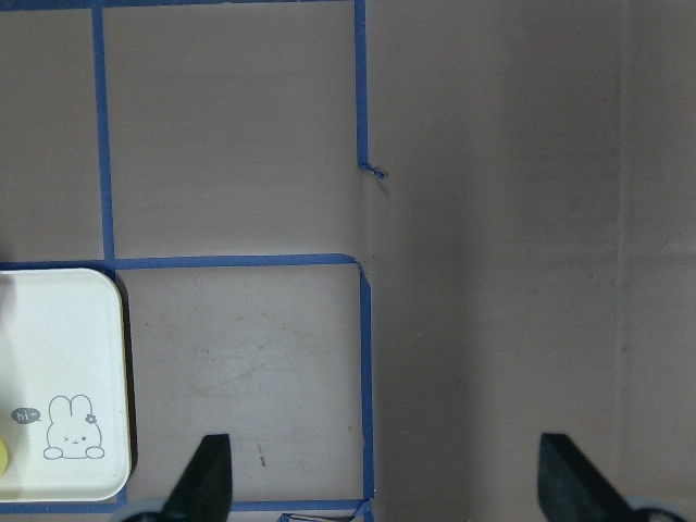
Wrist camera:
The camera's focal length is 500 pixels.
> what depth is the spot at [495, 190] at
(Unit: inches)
18.5 in.
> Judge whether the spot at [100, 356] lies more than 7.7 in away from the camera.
Yes.
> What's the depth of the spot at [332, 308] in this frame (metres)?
0.478 m.
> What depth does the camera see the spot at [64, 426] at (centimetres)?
48.5 cm.
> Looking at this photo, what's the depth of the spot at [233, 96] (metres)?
0.466 m.
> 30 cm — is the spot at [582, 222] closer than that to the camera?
No.
